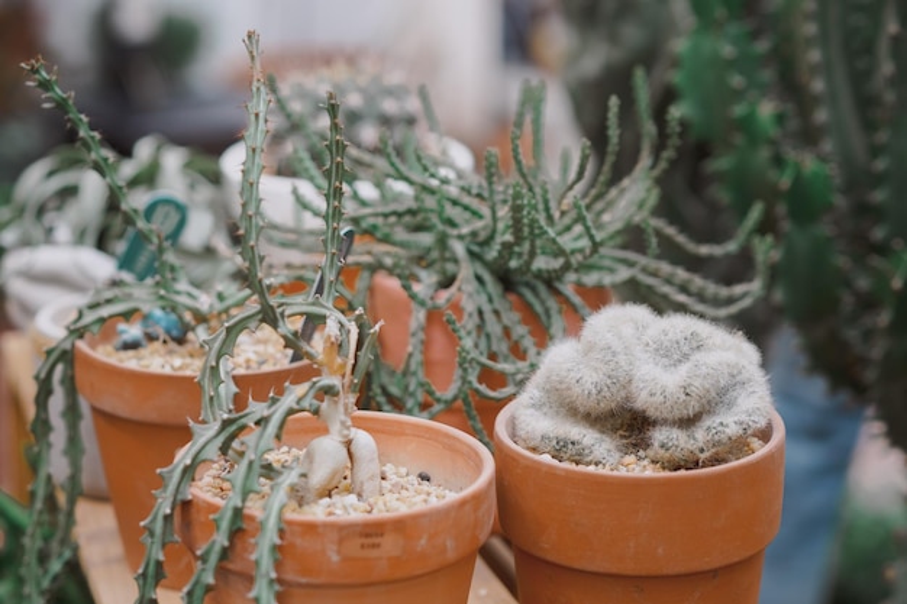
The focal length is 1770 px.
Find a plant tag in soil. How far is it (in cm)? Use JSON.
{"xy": [160, 220], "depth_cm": 92.0}
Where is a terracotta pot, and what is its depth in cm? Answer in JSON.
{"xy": [149, 432], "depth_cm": 79.3}
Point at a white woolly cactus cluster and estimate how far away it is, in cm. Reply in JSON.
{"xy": [644, 391], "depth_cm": 68.0}
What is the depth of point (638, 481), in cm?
67.5
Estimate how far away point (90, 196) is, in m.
1.139
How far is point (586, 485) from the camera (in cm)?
68.2
